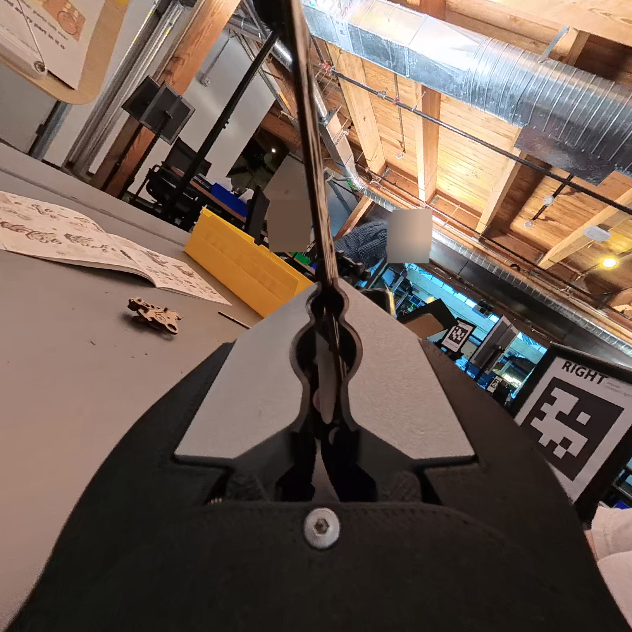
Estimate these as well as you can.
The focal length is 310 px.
<question>Checking: how far is the grey table at (x=40, y=381) from my camera right now (centimeters)? Roughly is fine. Use a full sentence.</question>
<answer>The grey table at (x=40, y=381) has a depth from the camera of 18 centimetres.</answer>
<question>Give me the range from the camera to the dark splinter at (x=233, y=319). Report lengths in centimeters. Roughly is fine. Use a full sentence.</question>
<answer>The dark splinter at (x=233, y=319) is at a depth of 49 centimetres.</answer>
<question>I want to know how far the dark splinter at (x=233, y=319) is from the open instruction booklet at (x=80, y=236). Report lengths in centimeters. Roughly is fine. Use a full sentence.</question>
<answer>A straight line from the dark splinter at (x=233, y=319) to the open instruction booklet at (x=80, y=236) would be 21 centimetres long.</answer>
<question>Estimate depth: the yellow bin at (x=245, y=260). Report lengths in centimeters. Roughly is fine. Use a full sentence.</question>
<answer>Looking through the camera, the yellow bin at (x=245, y=260) is about 62 centimetres away.</answer>
<question>Let me know the depth of the open instruction booklet at (x=80, y=236). Report lengths in centimeters. Roughly is fine. Use a full sentence.</question>
<answer>From where the picture was taken, the open instruction booklet at (x=80, y=236) is about 37 centimetres away.</answer>
